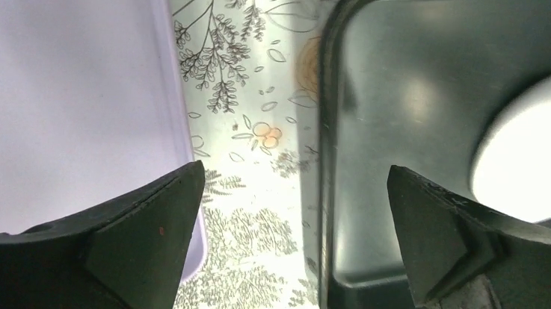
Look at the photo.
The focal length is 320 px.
[INFO] end effector advance needed to reach the black tray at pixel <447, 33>: 7.0 cm
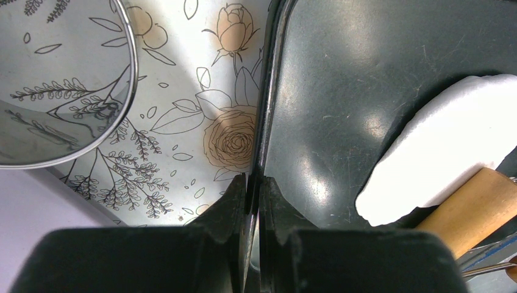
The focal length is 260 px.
[INFO] end effector advance needed to reach the rolling pin at pixel <478, 209>: 1.9 cm
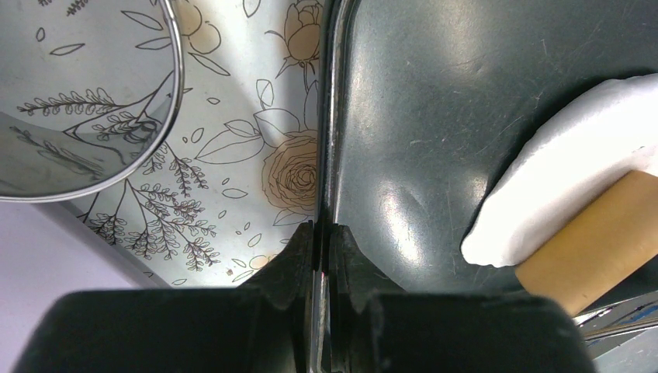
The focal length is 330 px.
[INFO] end effector advance needed to reach the small rolling pin: 1.7 cm
